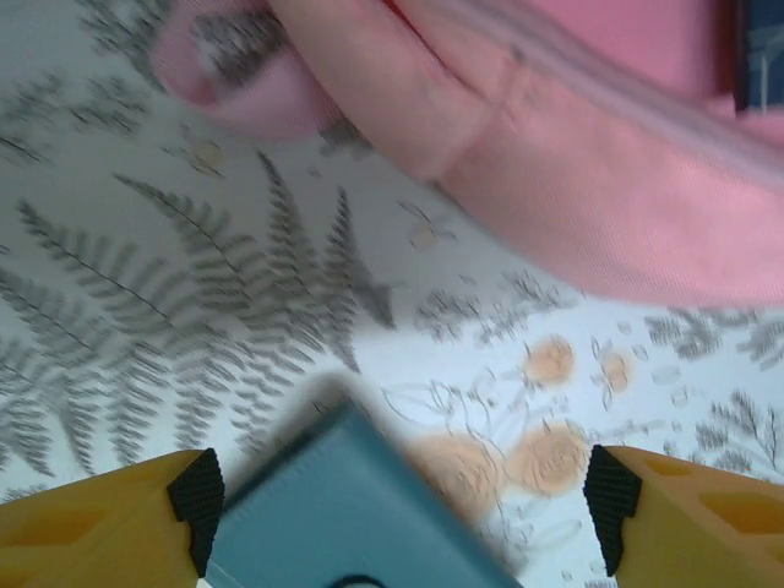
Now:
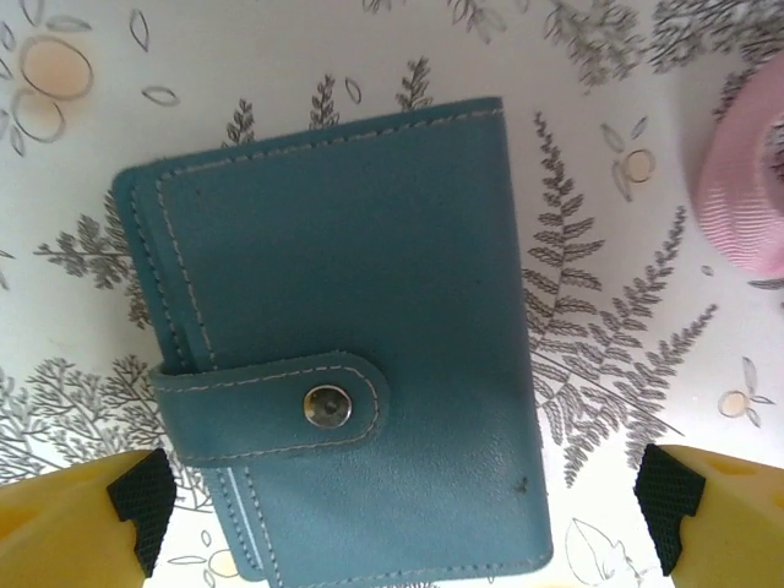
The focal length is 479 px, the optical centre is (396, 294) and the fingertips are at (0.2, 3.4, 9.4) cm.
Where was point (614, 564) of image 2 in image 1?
[425, 400]
